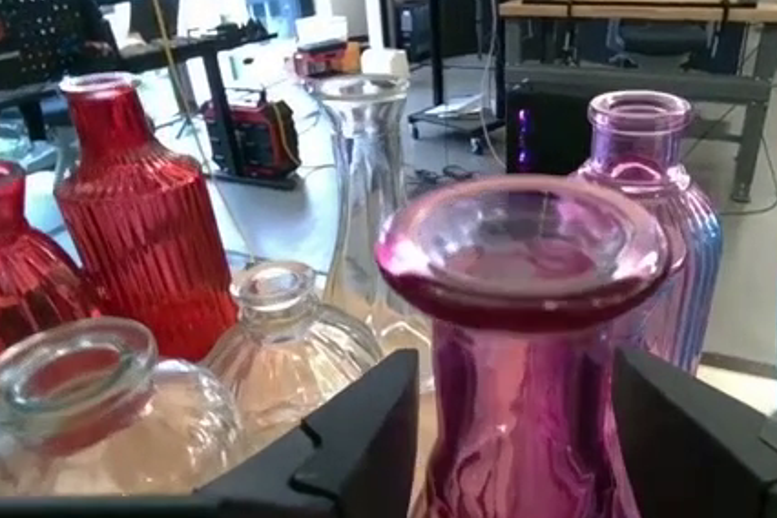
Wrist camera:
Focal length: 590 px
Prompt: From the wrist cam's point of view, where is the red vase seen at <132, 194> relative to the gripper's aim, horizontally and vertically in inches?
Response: 6 inches to the left and 0 inches up.

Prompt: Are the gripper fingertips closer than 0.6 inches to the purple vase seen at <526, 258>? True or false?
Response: False.

